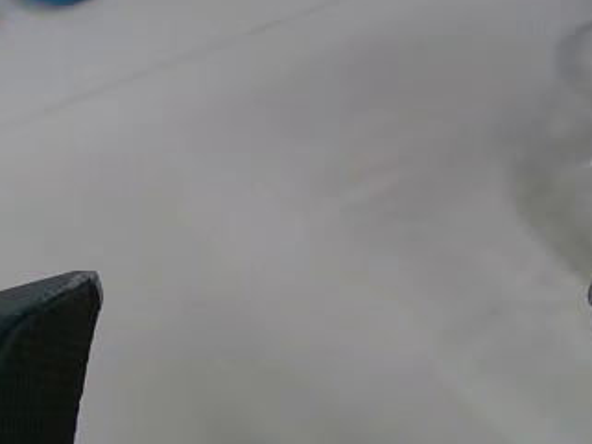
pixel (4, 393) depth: 3 inches
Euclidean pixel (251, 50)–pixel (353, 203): 5 inches
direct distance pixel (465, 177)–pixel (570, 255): 2 inches
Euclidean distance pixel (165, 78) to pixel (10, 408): 12 inches
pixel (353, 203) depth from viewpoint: 12 inches
